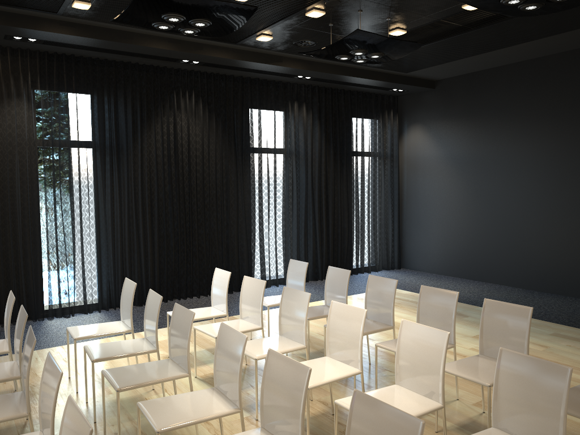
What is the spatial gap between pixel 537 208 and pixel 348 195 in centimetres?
315

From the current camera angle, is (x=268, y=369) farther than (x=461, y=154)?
No

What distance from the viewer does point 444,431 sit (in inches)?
114

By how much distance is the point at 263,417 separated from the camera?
261 centimetres

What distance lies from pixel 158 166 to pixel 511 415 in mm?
6015

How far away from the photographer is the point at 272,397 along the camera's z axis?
254 cm

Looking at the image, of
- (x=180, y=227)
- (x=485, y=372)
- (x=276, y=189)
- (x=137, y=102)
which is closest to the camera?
(x=485, y=372)

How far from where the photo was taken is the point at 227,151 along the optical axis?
309 inches

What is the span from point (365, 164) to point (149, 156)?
4.16m

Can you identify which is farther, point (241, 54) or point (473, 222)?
point (473, 222)

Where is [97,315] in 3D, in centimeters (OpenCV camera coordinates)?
(-262, 133, 681)

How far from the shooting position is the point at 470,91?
29.0 feet

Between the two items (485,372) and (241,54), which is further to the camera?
(241,54)

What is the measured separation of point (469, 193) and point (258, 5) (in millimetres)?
5317

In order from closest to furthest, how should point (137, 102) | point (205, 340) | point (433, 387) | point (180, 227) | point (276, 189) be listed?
point (433, 387)
point (205, 340)
point (137, 102)
point (180, 227)
point (276, 189)

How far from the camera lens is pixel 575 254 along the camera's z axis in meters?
7.48

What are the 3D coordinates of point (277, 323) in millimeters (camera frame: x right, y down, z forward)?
(-161, 1331, 6329)

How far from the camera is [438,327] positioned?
4.06 m

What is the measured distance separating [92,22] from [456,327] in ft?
18.5

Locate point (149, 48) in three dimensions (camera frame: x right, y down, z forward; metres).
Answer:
(-1.82, -2.18, 6.51)

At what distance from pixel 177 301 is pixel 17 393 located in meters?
4.54

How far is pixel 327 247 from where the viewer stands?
9038 millimetres

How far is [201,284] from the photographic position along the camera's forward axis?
7828mm
